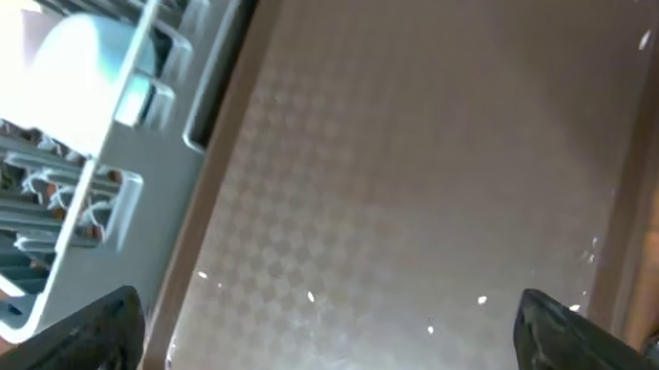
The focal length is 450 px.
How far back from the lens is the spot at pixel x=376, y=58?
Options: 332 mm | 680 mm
332 mm
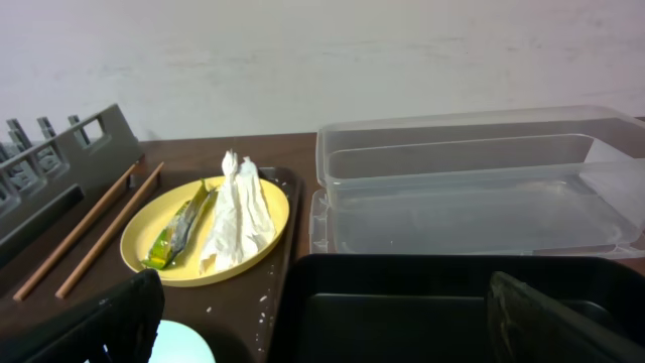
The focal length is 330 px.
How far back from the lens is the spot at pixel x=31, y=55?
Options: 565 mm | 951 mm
565 mm
